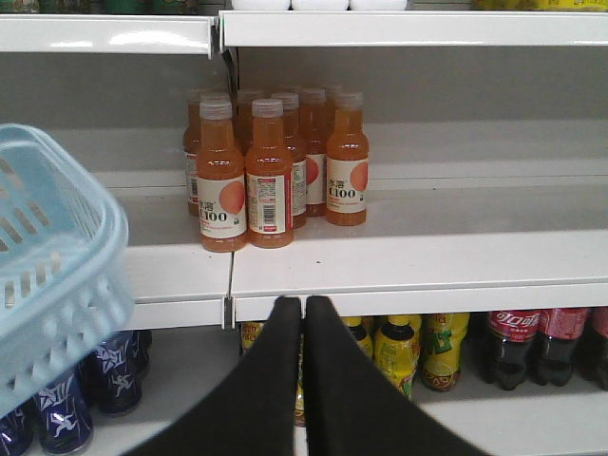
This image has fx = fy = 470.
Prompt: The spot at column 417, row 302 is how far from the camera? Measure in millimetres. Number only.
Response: 565

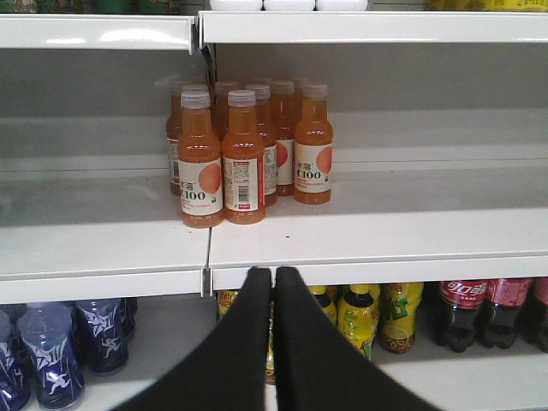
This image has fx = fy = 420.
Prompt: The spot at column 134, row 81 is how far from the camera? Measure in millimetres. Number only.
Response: 782

